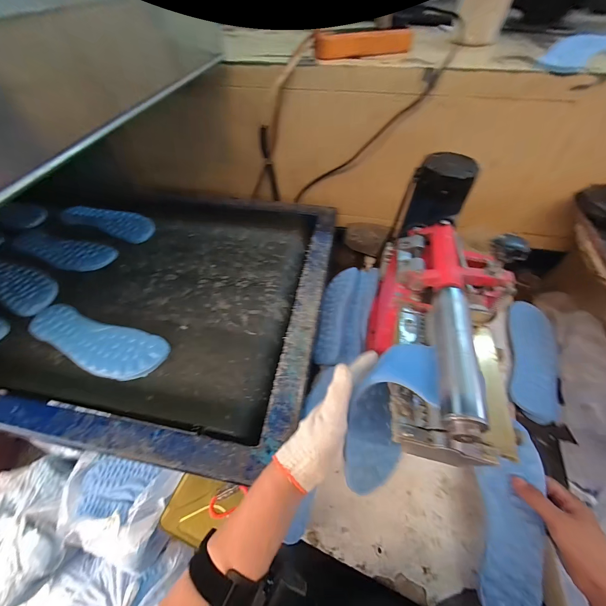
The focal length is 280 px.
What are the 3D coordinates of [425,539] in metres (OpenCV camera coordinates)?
(0.173, 0.334, 0.390)

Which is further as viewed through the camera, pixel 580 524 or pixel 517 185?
pixel 517 185

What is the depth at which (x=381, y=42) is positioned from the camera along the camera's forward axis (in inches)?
20.69

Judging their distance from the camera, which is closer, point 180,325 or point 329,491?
point 329,491

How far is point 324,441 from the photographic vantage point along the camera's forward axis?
0.28 meters

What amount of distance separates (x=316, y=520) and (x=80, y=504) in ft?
2.25

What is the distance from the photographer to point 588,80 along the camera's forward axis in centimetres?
43.1

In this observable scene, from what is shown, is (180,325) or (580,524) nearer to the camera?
(580,524)

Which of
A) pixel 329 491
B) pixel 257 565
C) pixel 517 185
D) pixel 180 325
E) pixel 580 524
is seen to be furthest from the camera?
pixel 517 185

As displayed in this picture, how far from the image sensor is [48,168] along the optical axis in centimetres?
24.8

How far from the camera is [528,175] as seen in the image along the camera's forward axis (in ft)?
1.80

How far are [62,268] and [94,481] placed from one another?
55.5 cm

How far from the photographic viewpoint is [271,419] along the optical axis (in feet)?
1.26

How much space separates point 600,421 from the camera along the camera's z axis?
0.45m

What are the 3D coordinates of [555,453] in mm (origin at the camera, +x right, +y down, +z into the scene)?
(430, 256, 470)

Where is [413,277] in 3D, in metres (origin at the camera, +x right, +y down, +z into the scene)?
(0.149, -0.035, 0.373)

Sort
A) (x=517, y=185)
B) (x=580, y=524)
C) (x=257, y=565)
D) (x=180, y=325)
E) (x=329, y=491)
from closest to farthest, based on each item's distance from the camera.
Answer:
(x=257, y=565)
(x=580, y=524)
(x=329, y=491)
(x=180, y=325)
(x=517, y=185)

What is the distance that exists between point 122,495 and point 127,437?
1.590ft

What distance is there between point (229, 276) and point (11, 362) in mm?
369

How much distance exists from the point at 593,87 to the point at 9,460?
5.837 feet

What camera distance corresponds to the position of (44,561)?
67.6 cm

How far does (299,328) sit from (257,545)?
279 millimetres

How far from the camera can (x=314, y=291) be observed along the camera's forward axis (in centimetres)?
52.1
